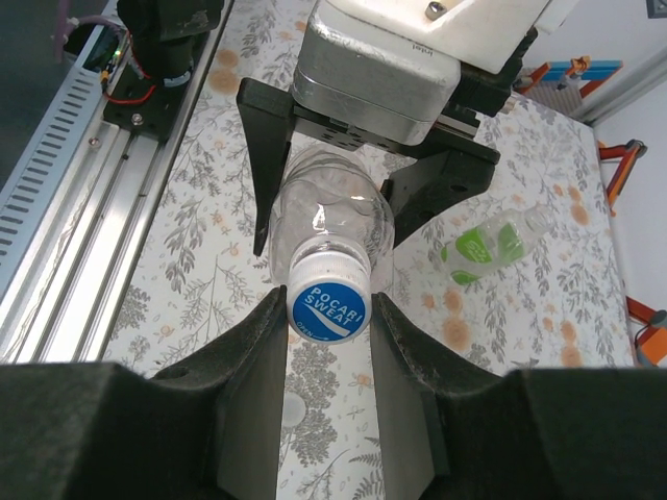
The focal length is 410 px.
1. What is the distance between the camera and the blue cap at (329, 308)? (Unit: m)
0.13 metres.
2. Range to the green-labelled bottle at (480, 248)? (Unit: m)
0.46 metres.
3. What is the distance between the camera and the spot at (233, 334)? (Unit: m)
0.10 metres.
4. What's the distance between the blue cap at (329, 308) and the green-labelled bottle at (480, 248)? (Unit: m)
0.37 metres.
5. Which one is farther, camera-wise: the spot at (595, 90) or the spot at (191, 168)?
The spot at (595, 90).
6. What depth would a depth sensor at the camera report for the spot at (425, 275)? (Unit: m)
0.53 metres.
